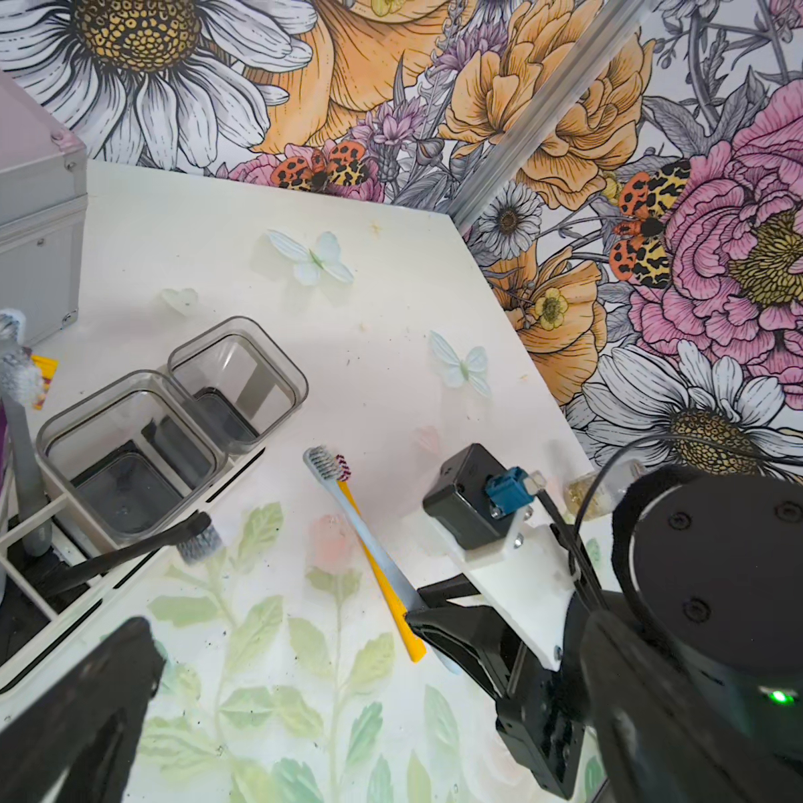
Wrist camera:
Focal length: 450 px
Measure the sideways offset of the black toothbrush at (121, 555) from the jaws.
It's 12.1cm to the left.
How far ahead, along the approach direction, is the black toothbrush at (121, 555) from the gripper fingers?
Estimated 9.7cm.
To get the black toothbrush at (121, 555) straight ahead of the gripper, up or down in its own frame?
The gripper should go down.
